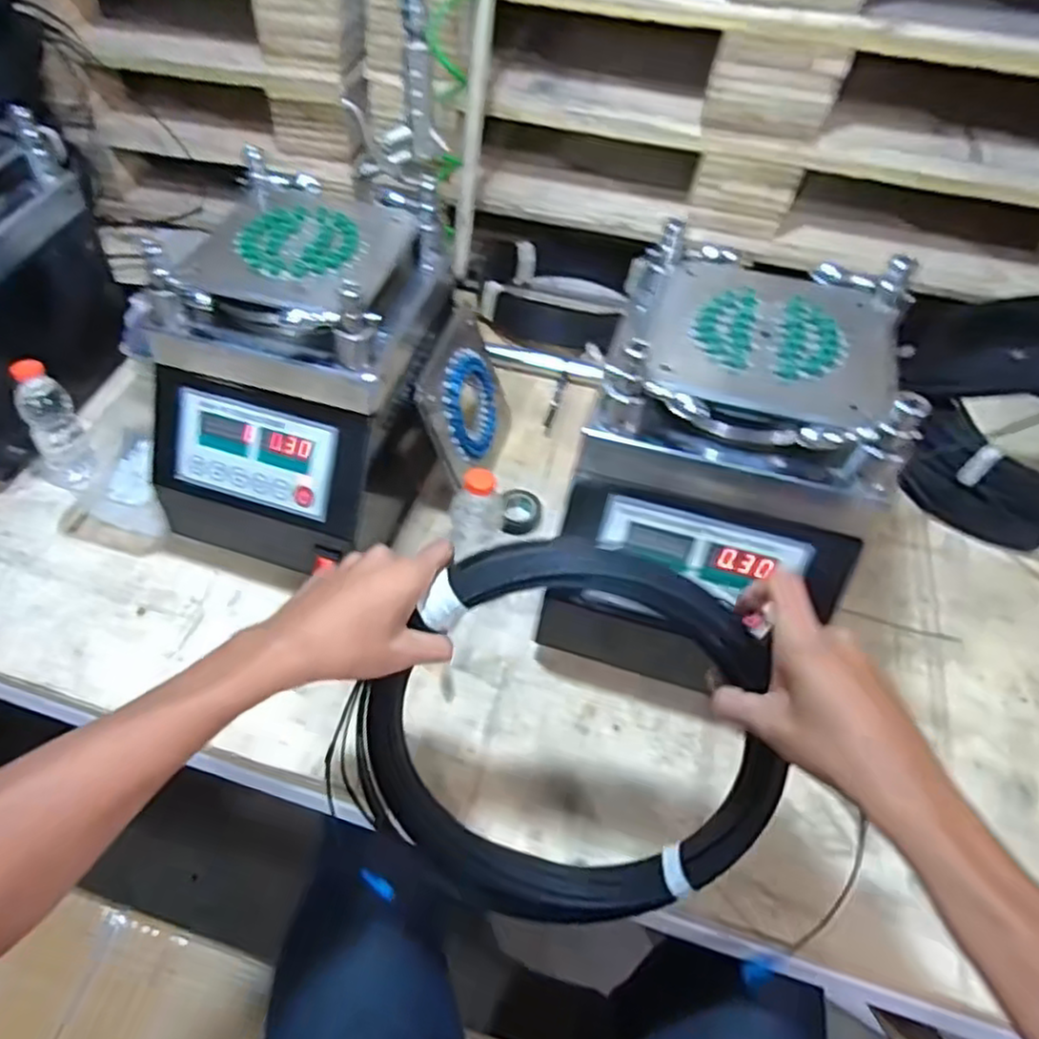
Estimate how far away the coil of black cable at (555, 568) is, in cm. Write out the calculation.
Edge pixels: (327, 765), (786, 765)
True size ≈ 33.5 cm
Size in pixels = 786 - 327 = 459 px
Focal length ≈ 710 px
Distance from the camera = focal length · true size / size in pixels = 710 · 33.5 / 459 = 51.8 cm
